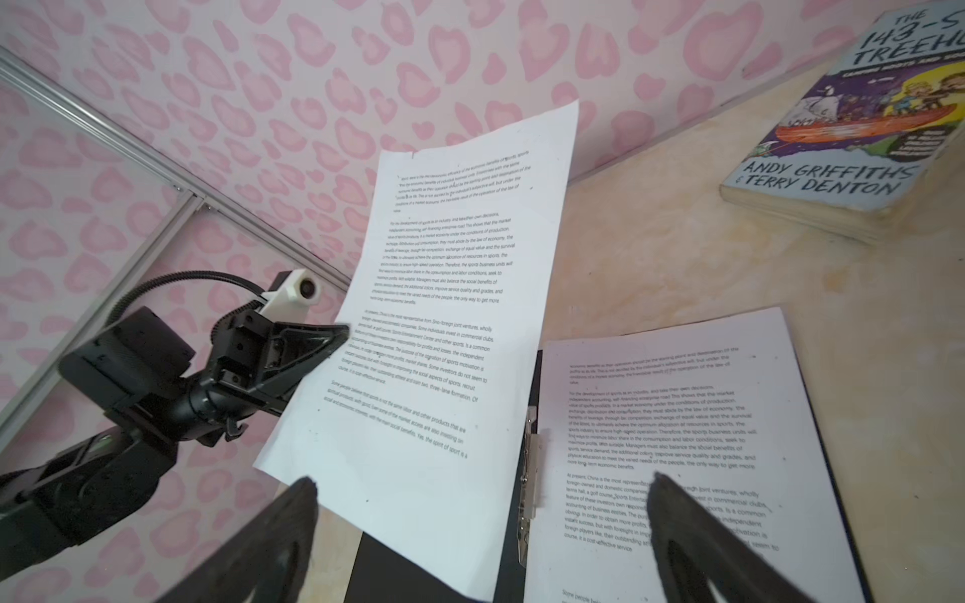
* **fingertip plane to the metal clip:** 14.0 cm
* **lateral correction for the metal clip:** 5.2 cm to the right
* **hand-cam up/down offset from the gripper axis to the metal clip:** 22.5 cm down
